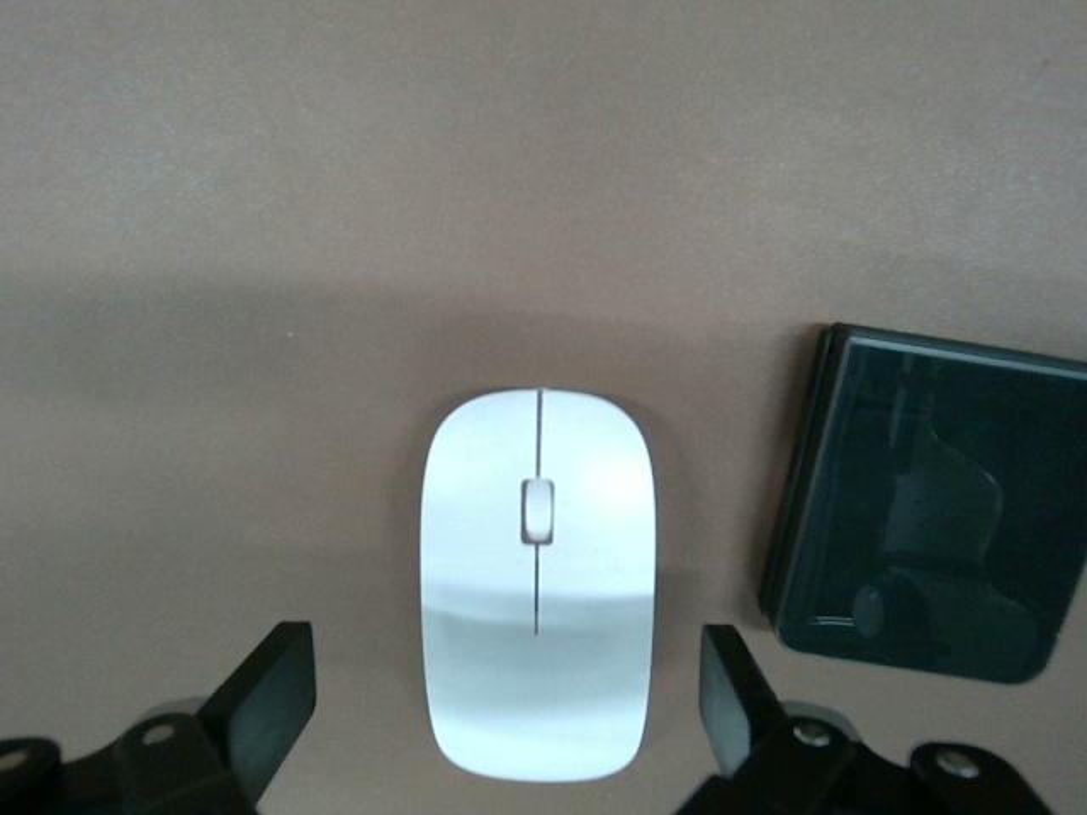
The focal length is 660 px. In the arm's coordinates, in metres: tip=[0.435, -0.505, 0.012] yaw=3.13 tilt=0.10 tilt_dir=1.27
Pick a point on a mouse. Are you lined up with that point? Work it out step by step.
Mouse: pixel (539, 583)
Going straight down, the gripper lands at: (507, 663)
Gap right in the image ≈ 0.009 m
Gap up in the image ≈ 0.025 m
Image right, in the arm's axes = (cos(yaw), sin(yaw)) = (cos(3.13), sin(3.13)) = (-1.000, 0.012)
Image up, in the arm's axes = (-sin(yaw), cos(yaw)) = (-0.012, -1.000)
Move = gap right * image right + gap up * image up = 0.009 * (-1.000, 0.012) + 0.025 * (-0.012, -1.000) = (-0.009, -0.025) m
Goal = tip + move = (0.435, -0.505) + (-0.009, -0.025) = (0.426, -0.530) m
Distance to move = sqrt((-0.009)^2 + (-0.025)^2) = 0.027 m
Lined up (within 0.02 m)? 0.027 >= 0.02, so no
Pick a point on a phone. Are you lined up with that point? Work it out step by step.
Phone: pixel (926, 503)
Going straight down, the gripper lands at: (507, 663)
Gap right in the image ≈ 0.103 m
Gap up in the image ≈ 0.039 m
Image right, in the arm's axes = (cos(yaw), sin(yaw)) = (cos(3.13), sin(3.13)) = (-1.000, 0.012)
Image up, in the arm's axes = (-sin(yaw), cos(yaw)) = (-0.012, -1.000)
Move = gap right * image right + gap up * image up = 0.103 * (-1.000, 0.012) + 0.039 * (-0.012, -1.000) = (-0.103, -0.038) m
Goal = tip + move = (0.435, -0.505) + (-0.103, -0.038) = (0.332, -0.543) m
Distance to move = sqrt((-0.103)^2 + (-0.038)^2) = 0.110 m
Lined up (within 0.02 m)? 0.110 >= 0.02, so no
